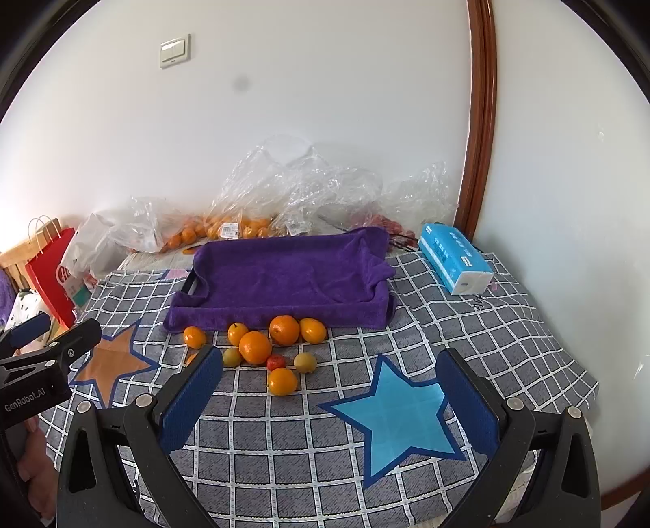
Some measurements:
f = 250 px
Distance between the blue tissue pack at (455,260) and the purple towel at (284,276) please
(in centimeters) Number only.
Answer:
30.2
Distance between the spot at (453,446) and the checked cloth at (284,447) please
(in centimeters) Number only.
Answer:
18.5
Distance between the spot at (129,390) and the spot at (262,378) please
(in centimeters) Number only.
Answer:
20.1
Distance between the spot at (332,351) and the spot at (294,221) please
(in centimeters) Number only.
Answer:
31.0
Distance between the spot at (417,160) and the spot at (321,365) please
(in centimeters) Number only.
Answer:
56.4
